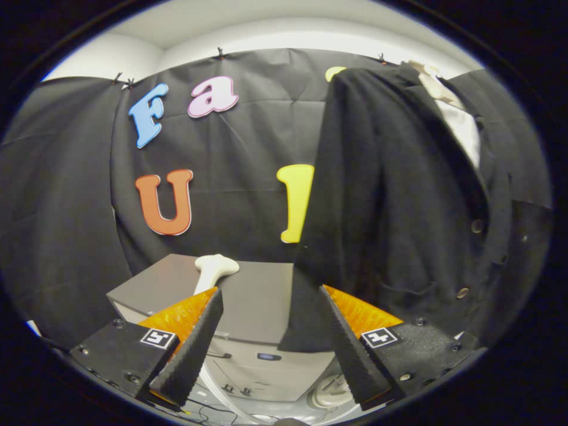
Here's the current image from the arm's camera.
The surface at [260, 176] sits 63.6 centimeters from the camera.
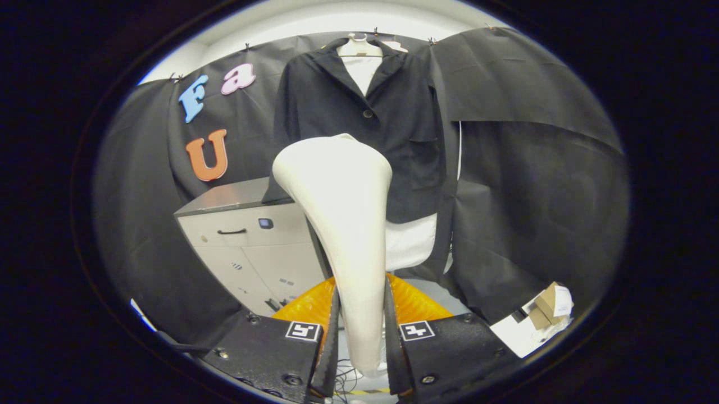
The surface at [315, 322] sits 7.2 centimeters from the camera.
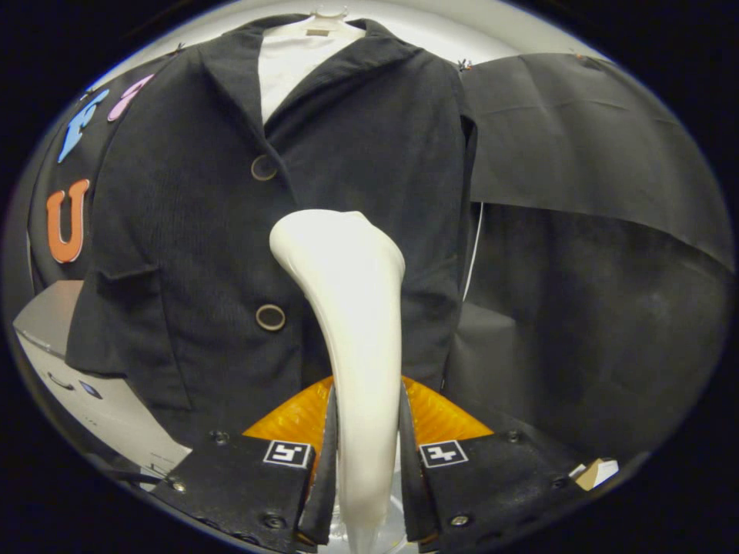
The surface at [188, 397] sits 14.8 centimeters from the camera.
